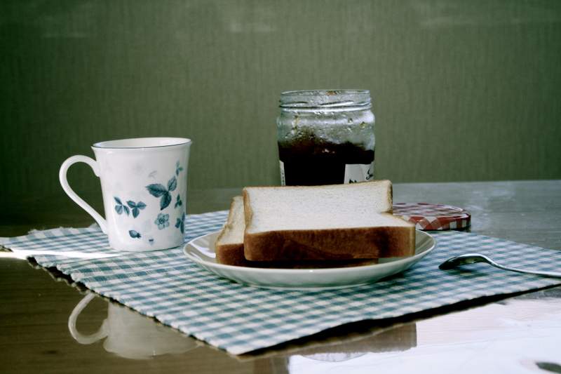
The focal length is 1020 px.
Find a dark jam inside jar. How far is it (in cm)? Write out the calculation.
Location: (320, 161)
Edges: (282, 164), (373, 157)
Size in pixels = √((373 − 282)² + (164 − 157)²) = 91 px
True size ≈ 8.0 cm
Distance from the camera = focal length × true size / size in pixels = 1020 × 8.0 / 91 = 89.7 cm
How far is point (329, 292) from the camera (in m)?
0.696
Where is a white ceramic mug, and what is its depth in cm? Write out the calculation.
Location: (139, 191)
Edges: (116, 140), (163, 248)
Size in pixels = √((163 − 116)² + (248 − 140)²) = 118 px
True size ≈ 9.7 cm
Distance from the camera = focal length × true size / size in pixels = 1020 × 9.7 / 118 = 83.8 cm
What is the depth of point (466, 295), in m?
0.681
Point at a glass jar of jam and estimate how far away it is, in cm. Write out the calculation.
Location: (325, 137)
Edges: (280, 160), (373, 114)
Size in pixels = √((373 − 280)² + (160 − 114)²) = 104 px
True size ≈ 9.1 cm
Distance from the camera = focal length × true size / size in pixels = 1020 × 9.1 / 104 = 89.2 cm
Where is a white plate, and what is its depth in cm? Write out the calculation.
Location: (305, 276)
Edges: (183, 251), (425, 255)
Size in pixels = √((425 − 183)² + (255 − 251)²) = 242 px
True size ≈ 16.4 cm
Distance from the camera = focal length × true size / size in pixels = 1020 × 16.4 / 242 = 69.1 cm
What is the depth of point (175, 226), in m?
0.852
